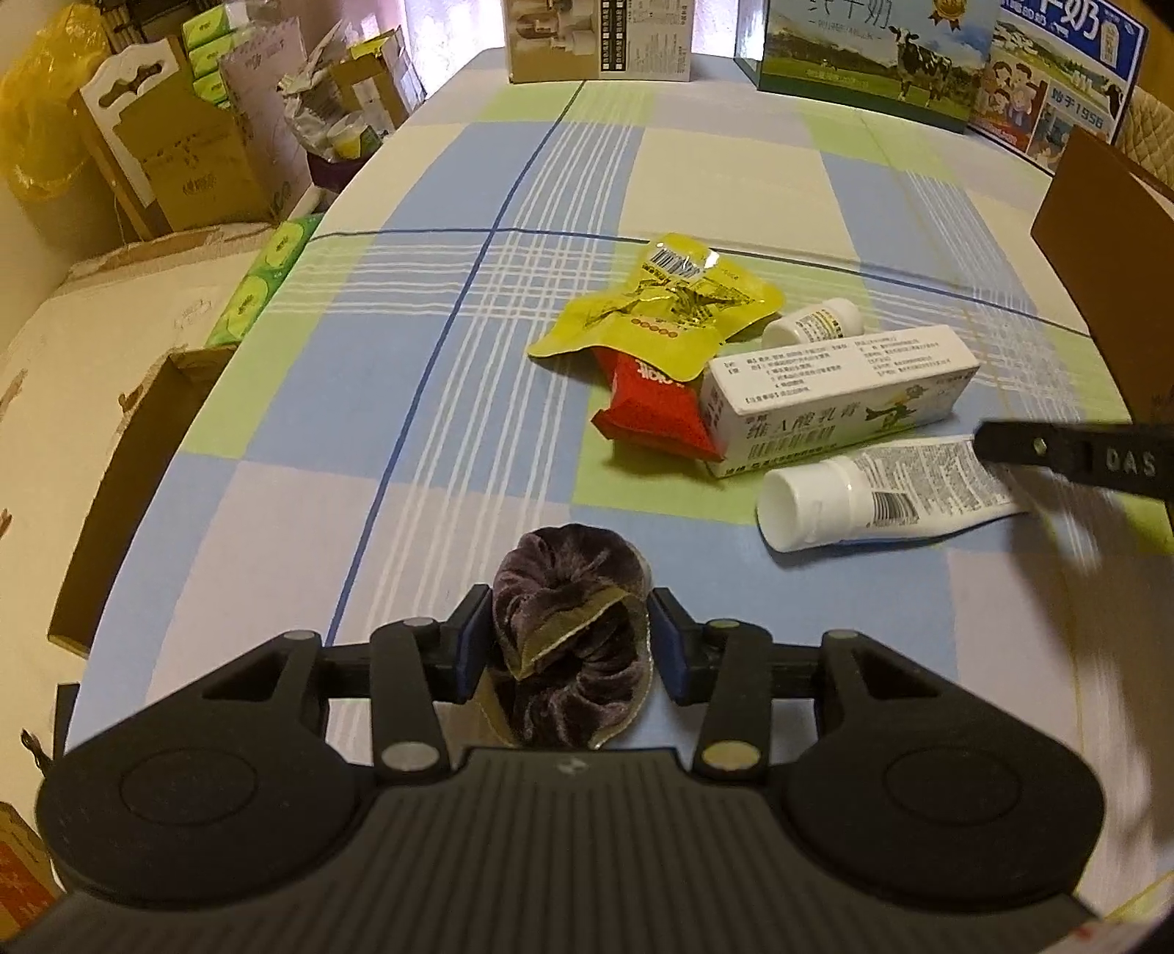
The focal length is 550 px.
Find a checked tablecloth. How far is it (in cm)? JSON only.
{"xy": [412, 410], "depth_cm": 21.8}
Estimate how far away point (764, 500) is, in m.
0.177
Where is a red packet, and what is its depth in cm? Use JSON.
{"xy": [646, 404], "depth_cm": 18.0}
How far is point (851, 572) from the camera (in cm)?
17.2
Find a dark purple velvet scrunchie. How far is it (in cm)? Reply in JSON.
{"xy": [573, 630], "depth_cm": 12.7}
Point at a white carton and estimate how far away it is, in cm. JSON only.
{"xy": [837, 396], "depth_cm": 17.0}
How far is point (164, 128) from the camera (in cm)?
65.1
